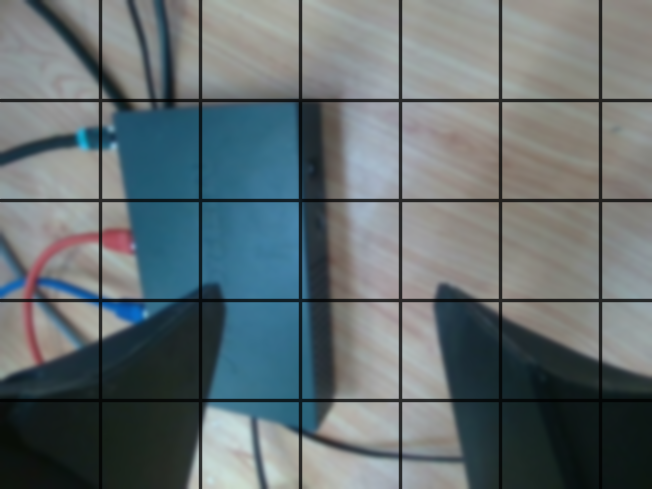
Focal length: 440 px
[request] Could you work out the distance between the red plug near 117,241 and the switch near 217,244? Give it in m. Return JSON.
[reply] {"value_m": 0.075}
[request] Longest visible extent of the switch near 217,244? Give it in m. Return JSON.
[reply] {"value_m": 0.157}
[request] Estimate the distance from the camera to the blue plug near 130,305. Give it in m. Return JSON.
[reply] {"value_m": 0.259}
